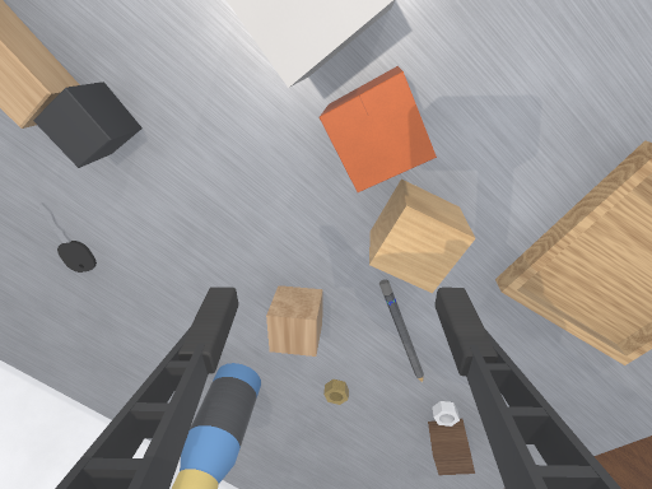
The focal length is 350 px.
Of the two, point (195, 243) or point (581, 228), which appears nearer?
point (581, 228)

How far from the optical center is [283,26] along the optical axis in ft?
0.45

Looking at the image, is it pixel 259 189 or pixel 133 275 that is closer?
pixel 259 189

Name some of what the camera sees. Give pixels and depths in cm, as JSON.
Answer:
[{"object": "bottle", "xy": [218, 428], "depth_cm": 26.5}, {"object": "block", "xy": [418, 237], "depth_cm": 18.8}, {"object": "cube", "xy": [377, 130], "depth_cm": 16.3}, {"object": "nut", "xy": [336, 396], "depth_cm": 31.5}, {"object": "pencil", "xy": [401, 327], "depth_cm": 26.5}, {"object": "tray", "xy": [596, 264], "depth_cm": 22.5}]

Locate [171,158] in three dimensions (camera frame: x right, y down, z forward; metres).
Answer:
(-0.099, -0.055, 0.227)

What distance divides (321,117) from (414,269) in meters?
0.10

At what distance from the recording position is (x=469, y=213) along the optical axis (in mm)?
221

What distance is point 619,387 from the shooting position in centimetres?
27.8

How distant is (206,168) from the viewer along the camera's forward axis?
8.96 inches

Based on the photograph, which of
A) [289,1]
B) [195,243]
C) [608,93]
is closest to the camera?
[289,1]

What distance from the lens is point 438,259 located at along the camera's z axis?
0.635 ft

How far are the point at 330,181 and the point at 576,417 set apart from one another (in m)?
0.29

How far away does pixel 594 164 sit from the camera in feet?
0.65

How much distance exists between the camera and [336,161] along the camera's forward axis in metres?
0.21

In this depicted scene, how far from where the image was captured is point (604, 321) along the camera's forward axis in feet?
0.81

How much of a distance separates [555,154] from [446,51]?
0.279 ft

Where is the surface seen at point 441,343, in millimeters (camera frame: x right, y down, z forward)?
(90, 77, 277)

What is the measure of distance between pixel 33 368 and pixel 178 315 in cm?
19.6
